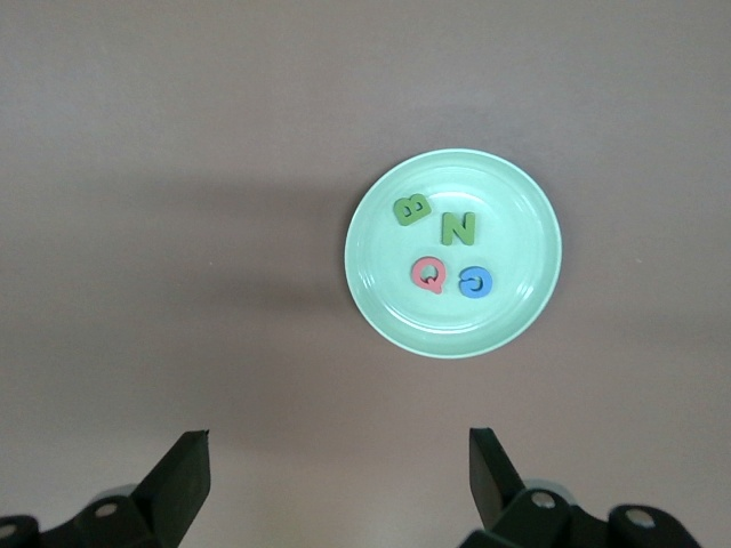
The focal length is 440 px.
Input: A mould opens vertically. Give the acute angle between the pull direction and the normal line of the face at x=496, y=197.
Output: 10 degrees
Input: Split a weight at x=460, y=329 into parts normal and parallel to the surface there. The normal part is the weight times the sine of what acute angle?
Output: 67 degrees
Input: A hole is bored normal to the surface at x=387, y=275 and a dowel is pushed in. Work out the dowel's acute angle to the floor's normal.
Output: 11 degrees
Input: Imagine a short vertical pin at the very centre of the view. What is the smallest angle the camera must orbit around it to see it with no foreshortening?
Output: 75 degrees
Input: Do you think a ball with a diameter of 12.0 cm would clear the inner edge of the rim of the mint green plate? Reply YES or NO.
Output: YES
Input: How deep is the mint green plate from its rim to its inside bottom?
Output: 1.9 cm
